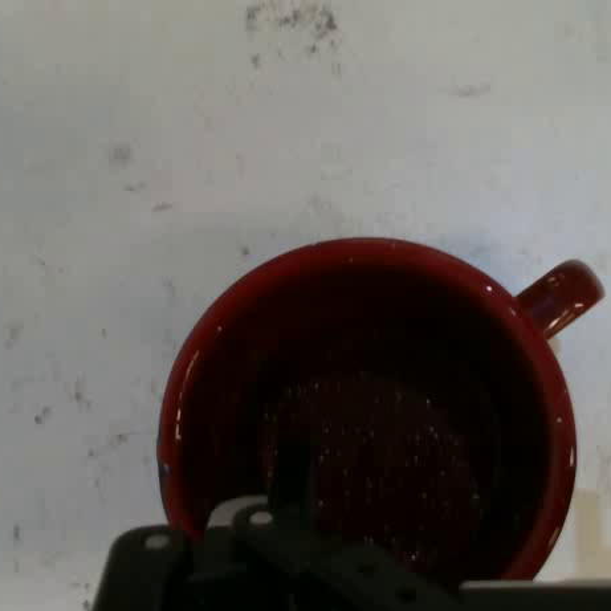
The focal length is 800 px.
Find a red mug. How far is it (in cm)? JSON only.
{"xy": [382, 347], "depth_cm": 27.5}
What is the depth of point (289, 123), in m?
0.306
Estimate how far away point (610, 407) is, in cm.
27.9
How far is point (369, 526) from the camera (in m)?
0.272
